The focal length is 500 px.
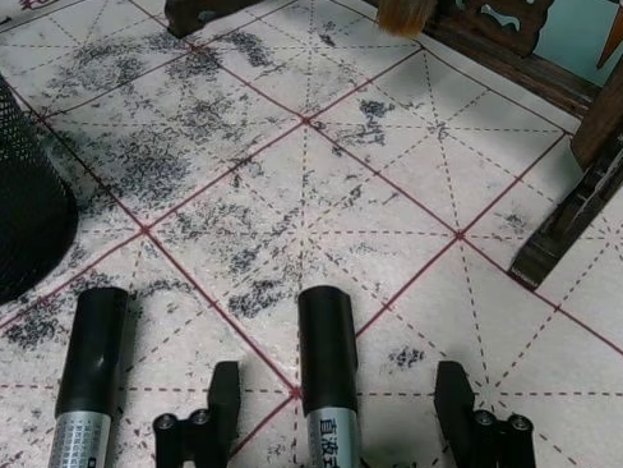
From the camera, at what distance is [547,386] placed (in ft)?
0.61

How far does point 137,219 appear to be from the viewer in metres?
0.23

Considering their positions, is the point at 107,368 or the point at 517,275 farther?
the point at 517,275

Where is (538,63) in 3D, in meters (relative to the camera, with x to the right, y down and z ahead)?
(0.093, -0.070, 0.202)

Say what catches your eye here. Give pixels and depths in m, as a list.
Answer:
- longer grey-barrelled marker [90,398]: 0.166 m
- shorter marker [330,386]: 0.168 m

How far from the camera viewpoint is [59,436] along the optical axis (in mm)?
161

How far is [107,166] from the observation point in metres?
0.25

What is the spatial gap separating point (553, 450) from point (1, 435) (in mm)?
190

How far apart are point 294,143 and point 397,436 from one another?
5.76 inches

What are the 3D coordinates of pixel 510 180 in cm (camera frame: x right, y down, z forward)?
(9.7, -2.6, 24.2)

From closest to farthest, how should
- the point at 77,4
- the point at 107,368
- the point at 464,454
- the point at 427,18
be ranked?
the point at 464,454, the point at 107,368, the point at 427,18, the point at 77,4

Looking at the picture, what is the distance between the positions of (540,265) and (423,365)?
0.205 ft

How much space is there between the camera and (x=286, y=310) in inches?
8.01

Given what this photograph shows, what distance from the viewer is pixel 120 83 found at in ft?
0.93

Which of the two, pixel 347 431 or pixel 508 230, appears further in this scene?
pixel 508 230

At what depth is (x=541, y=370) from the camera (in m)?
0.19

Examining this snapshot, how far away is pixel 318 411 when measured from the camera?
0.17m

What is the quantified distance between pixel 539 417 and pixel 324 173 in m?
0.14
